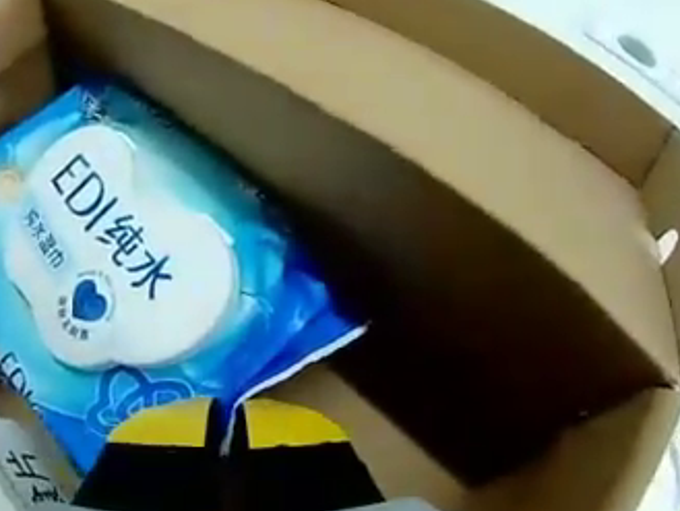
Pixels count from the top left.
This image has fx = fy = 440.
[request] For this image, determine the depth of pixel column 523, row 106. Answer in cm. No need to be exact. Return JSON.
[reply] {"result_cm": 20}
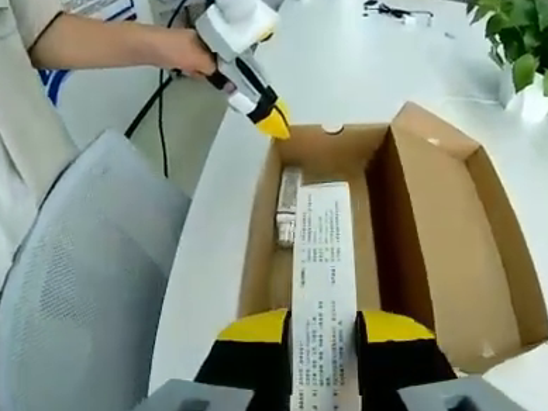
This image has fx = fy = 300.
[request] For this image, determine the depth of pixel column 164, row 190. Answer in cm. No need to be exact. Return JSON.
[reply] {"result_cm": 41}
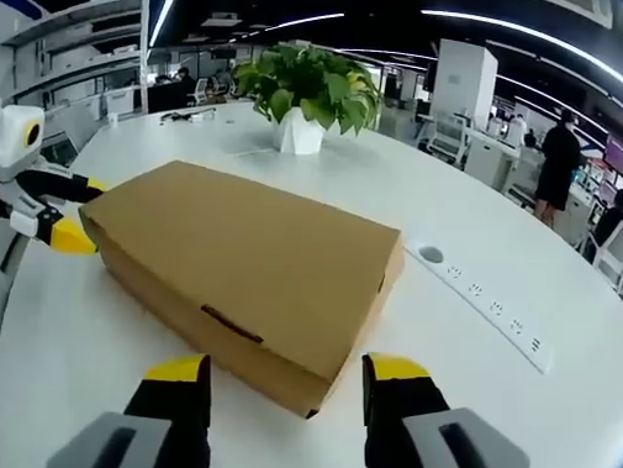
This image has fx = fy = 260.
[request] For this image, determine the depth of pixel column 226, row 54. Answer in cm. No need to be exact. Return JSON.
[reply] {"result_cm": 519}
